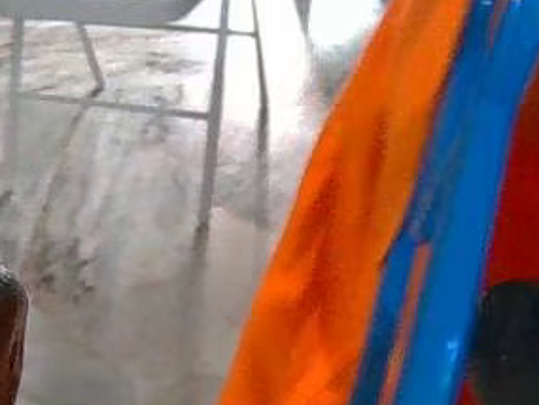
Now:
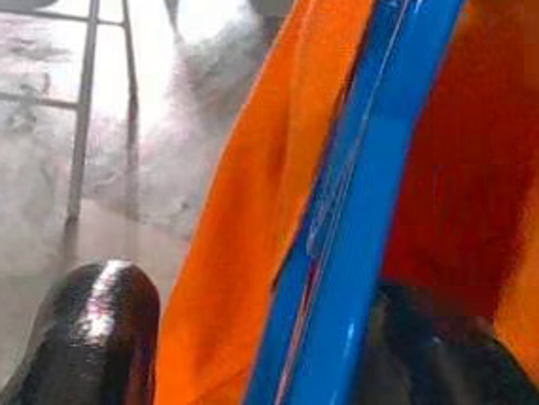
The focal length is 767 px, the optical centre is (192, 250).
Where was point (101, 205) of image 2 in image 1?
[231, 213]
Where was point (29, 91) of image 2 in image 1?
[162, 103]
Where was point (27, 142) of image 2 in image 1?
[160, 152]
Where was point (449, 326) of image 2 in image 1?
on the gripper
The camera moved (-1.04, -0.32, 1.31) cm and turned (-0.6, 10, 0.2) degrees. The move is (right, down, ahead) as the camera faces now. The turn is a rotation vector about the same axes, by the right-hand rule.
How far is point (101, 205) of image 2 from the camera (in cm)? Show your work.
Same point in image 1: (231, 213)
Lens distortion: small
Without the rotation = (231, 213) rotated by (0.6, -10, -0.2) degrees = (96, 205)
Disparity in x = 96 - 101 = -5 px, too small to triangulate
Depth ≈ 138.9 cm
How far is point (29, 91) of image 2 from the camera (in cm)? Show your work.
Same point in image 1: (162, 103)
Lens distortion: small
Without the rotation = (162, 103) rotated by (0.6, -10, -0.2) degrees = (25, 92)
Disparity in x = 25 - 29 = -4 px, too small to triangulate
Depth ≈ 166.0 cm
